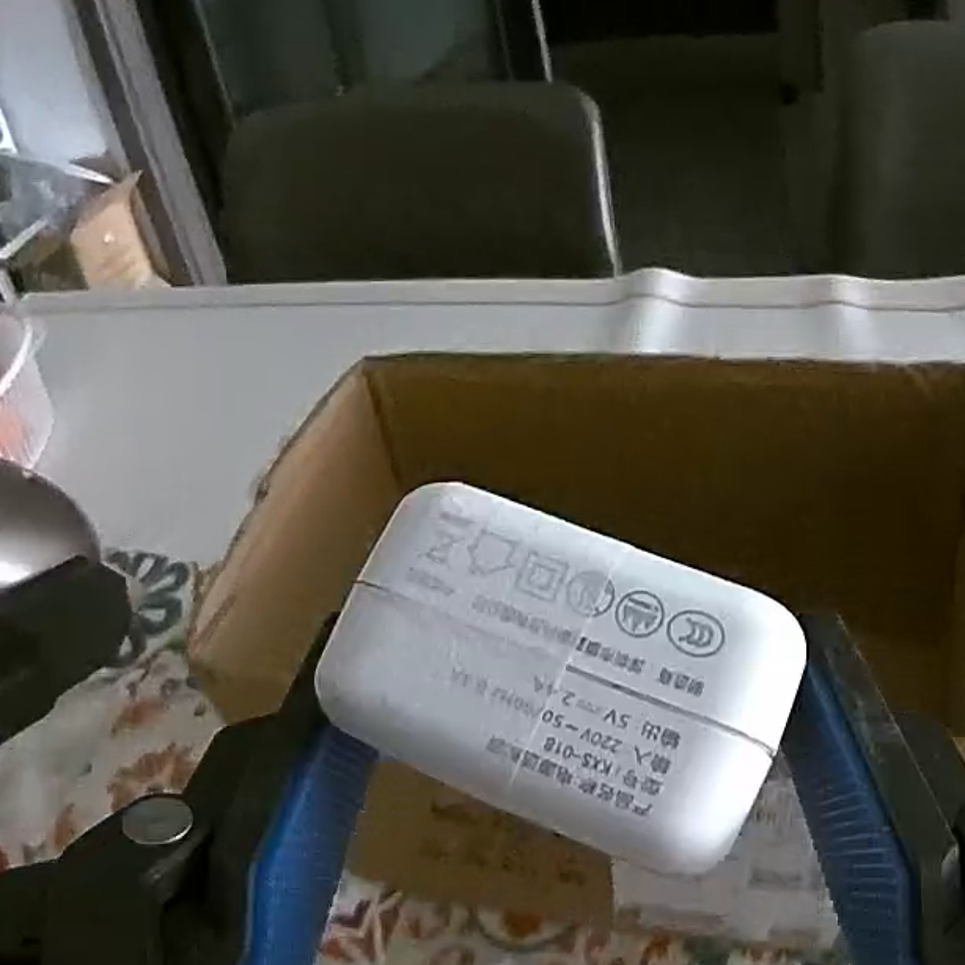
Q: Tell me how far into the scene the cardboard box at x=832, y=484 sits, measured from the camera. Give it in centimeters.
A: 34 centimeters
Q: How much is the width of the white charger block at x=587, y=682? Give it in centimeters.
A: 3 centimeters
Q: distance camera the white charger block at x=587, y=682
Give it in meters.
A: 0.08 meters
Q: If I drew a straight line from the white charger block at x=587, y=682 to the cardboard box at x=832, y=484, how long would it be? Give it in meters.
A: 0.27 meters
